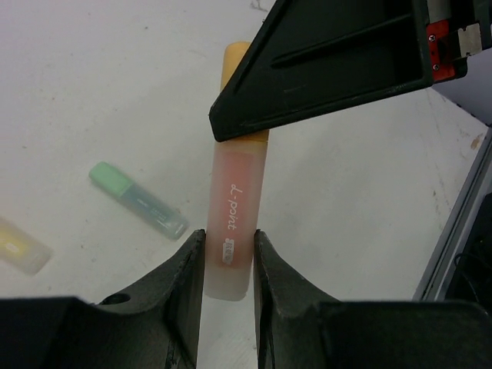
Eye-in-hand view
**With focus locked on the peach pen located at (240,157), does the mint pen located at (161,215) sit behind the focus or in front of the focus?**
behind the focus

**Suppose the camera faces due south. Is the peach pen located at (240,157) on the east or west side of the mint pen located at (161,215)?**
west

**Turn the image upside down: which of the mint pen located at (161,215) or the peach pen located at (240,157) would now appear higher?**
the mint pen

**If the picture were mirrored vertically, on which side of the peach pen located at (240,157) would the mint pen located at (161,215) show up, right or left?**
left

